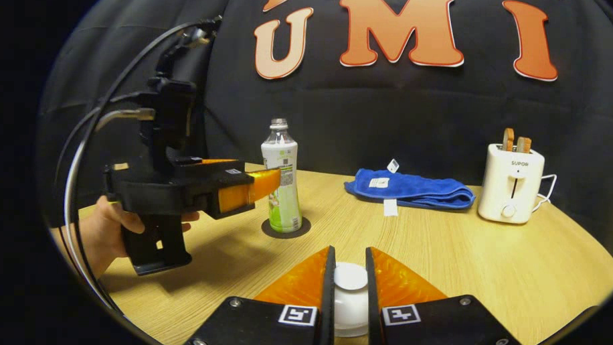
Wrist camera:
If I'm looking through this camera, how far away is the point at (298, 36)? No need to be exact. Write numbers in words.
Sixty centimetres
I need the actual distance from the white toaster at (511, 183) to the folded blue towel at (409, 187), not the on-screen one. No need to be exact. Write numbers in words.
Twenty-five centimetres
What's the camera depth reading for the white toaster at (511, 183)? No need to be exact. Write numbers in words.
Twenty-four centimetres
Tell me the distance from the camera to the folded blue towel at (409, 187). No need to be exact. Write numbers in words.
Forty-seven centimetres
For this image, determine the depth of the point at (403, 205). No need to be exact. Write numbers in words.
Forty-four centimetres
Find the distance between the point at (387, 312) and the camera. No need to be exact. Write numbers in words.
Seven centimetres
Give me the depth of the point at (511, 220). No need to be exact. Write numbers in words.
Twenty-five centimetres
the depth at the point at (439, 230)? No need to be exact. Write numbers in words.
Thirty-one centimetres
